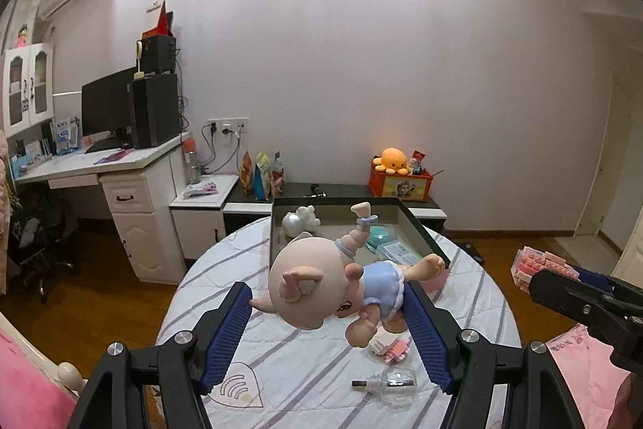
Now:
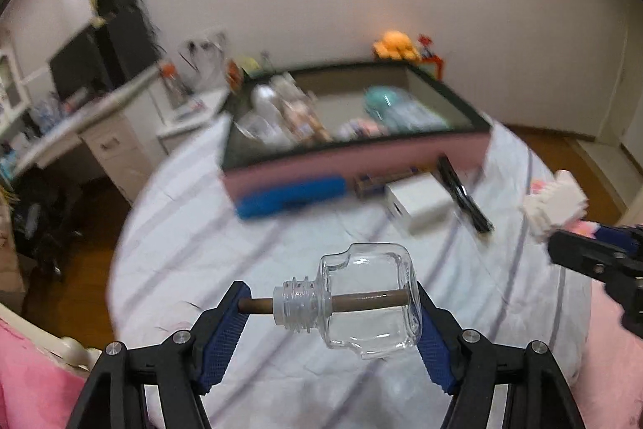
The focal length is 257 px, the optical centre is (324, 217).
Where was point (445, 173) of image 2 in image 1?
hidden
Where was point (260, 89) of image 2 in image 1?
[290, 216]
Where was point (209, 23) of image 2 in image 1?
[233, 110]
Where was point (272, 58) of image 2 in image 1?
[283, 158]
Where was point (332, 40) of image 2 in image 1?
[337, 149]
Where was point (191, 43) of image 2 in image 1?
[213, 125]
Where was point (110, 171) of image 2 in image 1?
[117, 222]
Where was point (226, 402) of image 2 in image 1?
[264, 425]
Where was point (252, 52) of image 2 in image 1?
[267, 149]
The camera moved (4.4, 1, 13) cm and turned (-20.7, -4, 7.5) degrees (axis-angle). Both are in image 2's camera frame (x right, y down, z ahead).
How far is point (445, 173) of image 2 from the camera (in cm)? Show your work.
In image 1: hidden, so can't triangulate
Estimated depth ≈ 23.1 cm
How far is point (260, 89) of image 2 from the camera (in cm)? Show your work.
In image 1: (290, 216)
Lens distortion: too large to triangulate
Estimated depth ≈ 32.8 cm
